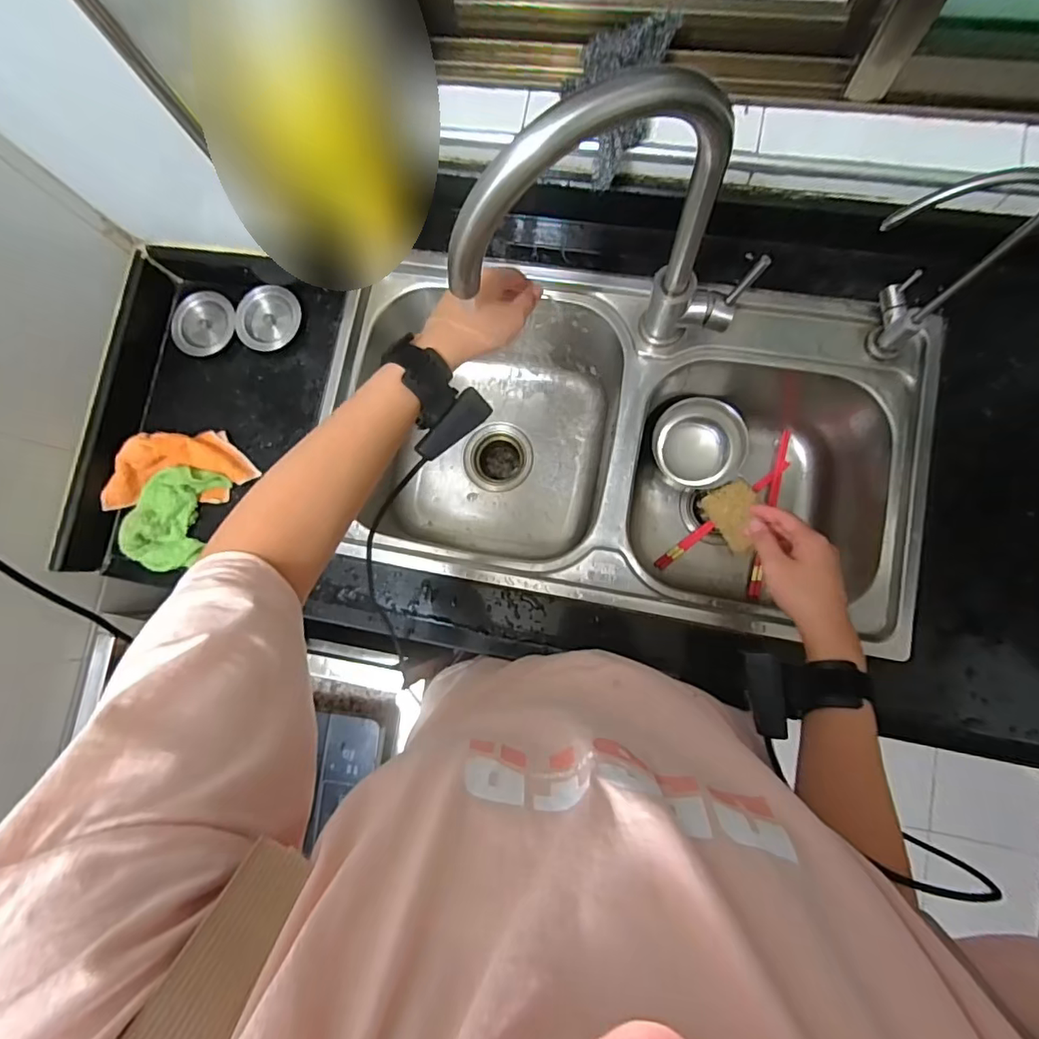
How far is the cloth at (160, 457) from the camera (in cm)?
64.9
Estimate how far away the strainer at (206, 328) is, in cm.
68.6
